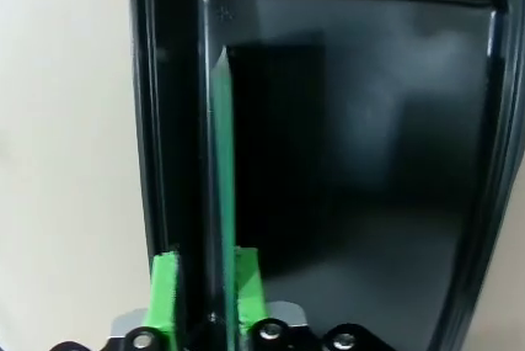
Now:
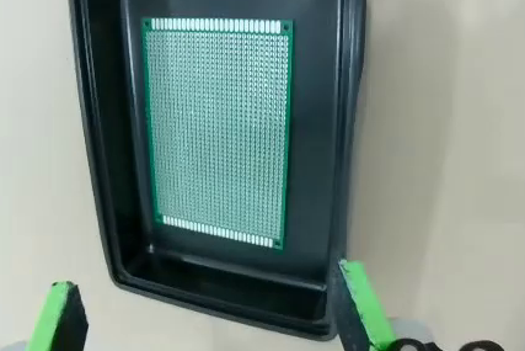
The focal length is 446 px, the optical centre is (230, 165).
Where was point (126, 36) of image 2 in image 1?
[202, 59]
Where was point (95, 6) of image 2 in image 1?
[165, 23]
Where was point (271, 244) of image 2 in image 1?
hidden
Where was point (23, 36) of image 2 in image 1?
[85, 47]
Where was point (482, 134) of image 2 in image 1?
out of view
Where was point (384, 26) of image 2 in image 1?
out of view
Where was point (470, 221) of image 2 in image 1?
out of view
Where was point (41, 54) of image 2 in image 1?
[103, 71]
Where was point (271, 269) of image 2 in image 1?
out of view
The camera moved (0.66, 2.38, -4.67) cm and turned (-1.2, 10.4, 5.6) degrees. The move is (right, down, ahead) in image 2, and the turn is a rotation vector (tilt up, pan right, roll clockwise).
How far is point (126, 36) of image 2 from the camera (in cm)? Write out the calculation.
In image 1: (202, 59)
Lens distortion: too large to triangulate
Depth by eye: about 22.6 cm
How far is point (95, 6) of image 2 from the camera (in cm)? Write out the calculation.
In image 1: (165, 23)
Lens distortion: too large to triangulate
Depth by eye: about 20.4 cm
